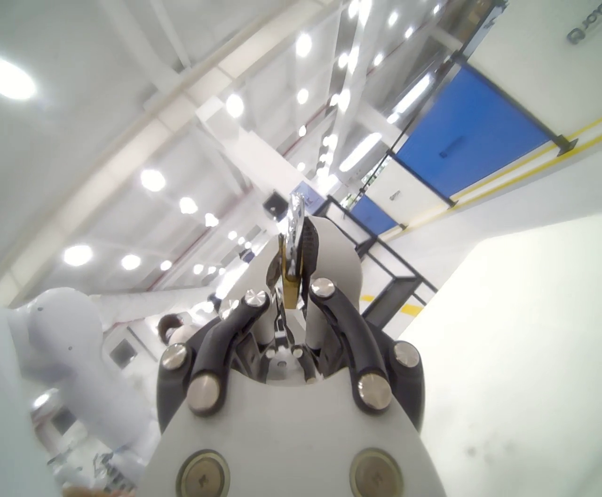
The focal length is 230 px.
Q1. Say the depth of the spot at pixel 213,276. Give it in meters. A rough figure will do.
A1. 5.19 meters.

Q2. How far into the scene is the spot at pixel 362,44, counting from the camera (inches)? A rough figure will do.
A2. 120 inches.

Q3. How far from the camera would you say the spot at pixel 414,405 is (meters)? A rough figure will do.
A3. 0.07 meters.

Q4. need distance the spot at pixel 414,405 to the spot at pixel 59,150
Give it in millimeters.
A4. 2884 millimeters.

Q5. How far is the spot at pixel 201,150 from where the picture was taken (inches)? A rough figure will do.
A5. 118 inches.

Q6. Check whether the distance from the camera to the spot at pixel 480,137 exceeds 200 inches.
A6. No.

